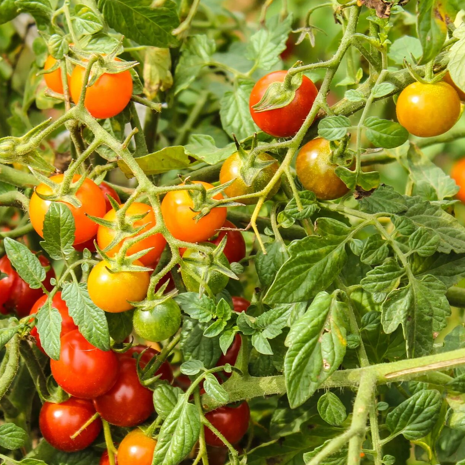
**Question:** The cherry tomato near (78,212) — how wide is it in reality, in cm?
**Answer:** 2.8 cm.

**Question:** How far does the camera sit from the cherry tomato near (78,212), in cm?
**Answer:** 43.2 cm.

